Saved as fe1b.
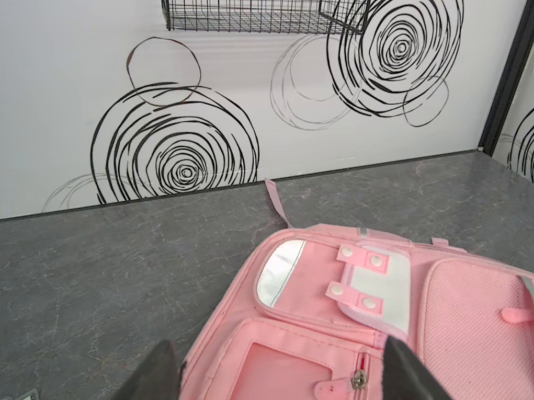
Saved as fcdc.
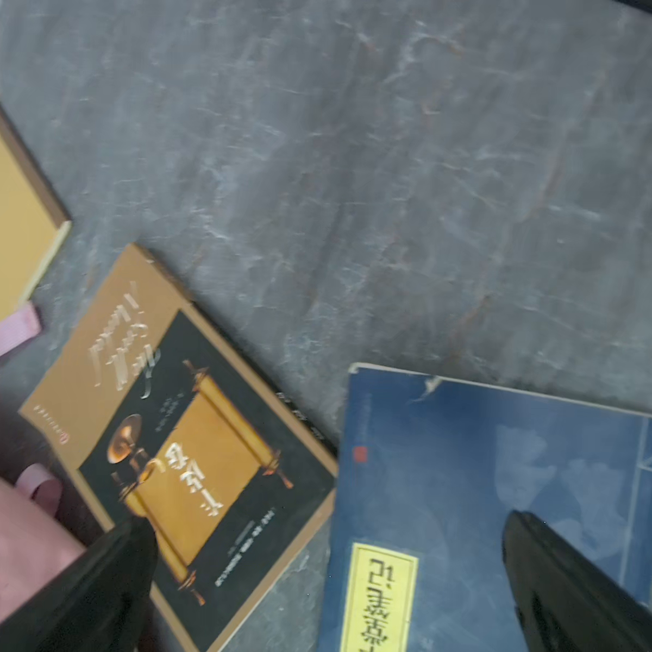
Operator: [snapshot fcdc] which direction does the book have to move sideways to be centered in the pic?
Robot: right
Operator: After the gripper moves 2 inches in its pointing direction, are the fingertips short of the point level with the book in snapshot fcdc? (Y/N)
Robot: Y
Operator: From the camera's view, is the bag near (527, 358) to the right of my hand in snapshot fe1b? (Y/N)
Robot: Y
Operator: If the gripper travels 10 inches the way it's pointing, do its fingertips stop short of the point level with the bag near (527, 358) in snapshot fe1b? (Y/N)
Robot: N
